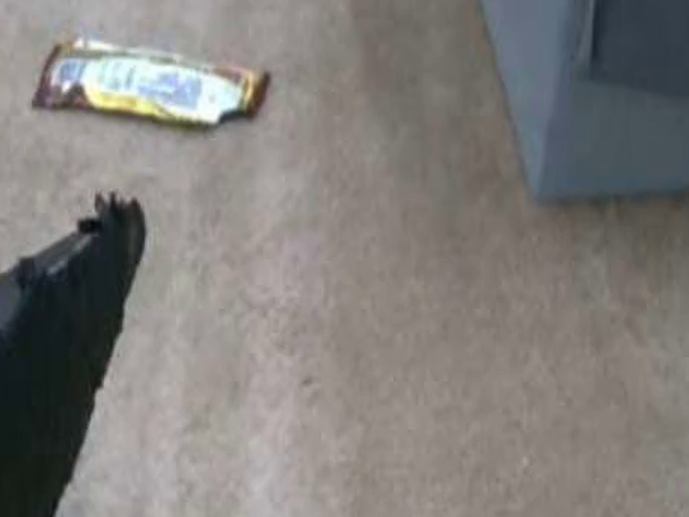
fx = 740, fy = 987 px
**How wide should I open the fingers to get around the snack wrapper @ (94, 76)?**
5.9 cm

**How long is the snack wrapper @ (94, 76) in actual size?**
20.9 cm

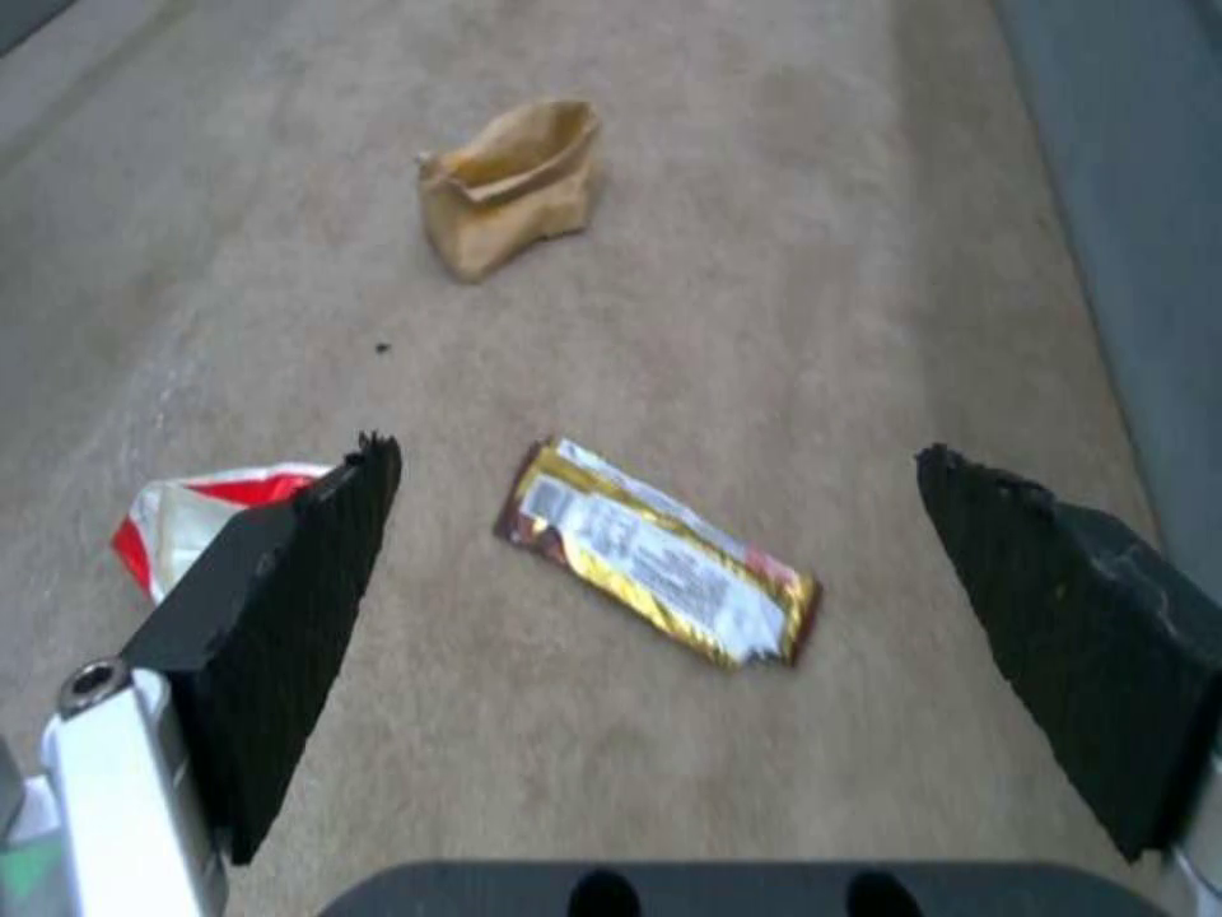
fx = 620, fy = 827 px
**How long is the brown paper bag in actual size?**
16.4 cm

